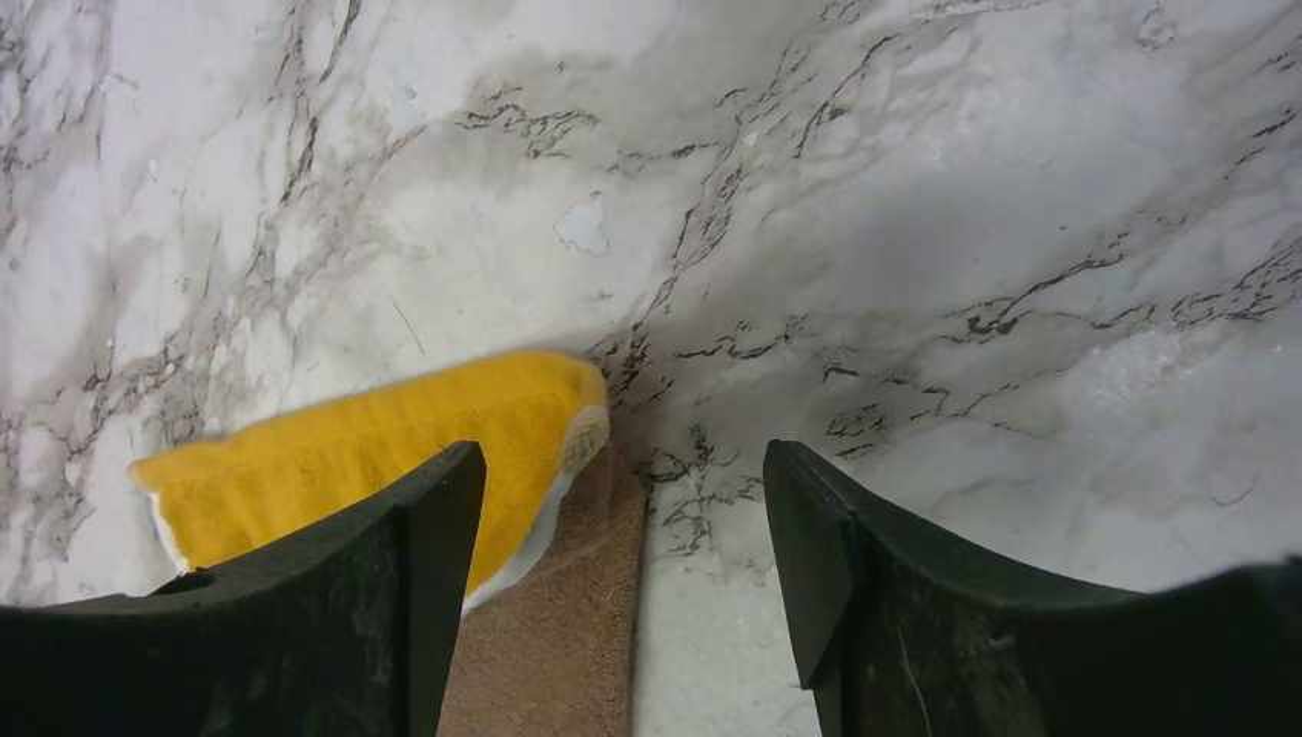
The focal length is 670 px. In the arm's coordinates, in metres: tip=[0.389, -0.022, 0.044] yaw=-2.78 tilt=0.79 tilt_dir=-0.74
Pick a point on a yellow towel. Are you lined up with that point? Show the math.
Yellow towel: pixel (246, 487)
Spot straight below the gripper: (675, 423)
Error right in the image: about -0.167 m
Error up in the image: about -0.040 m
Image right, in the arm's axes = (cos(yaw), sin(yaw)) = (cos(-2.78), sin(-2.78)) = (-0.935, -0.354)
Image up, in the arm's axes = (-sin(yaw), cos(yaw)) = (0.354, -0.935)
Move = error right * image right + error up * image up = -0.167 * (-0.935, -0.354) + (-0.040) * (0.354, -0.935) = (0.142, 0.097) m
Target = tip + move = (0.389, -0.022) + (0.142, 0.097) = (0.531, 0.075) m
Length of the move = sqrt(0.142^2 + 0.097^2) = 0.172 m
Lined up (within 0.02 m)? 0.172 >= 0.02, so no
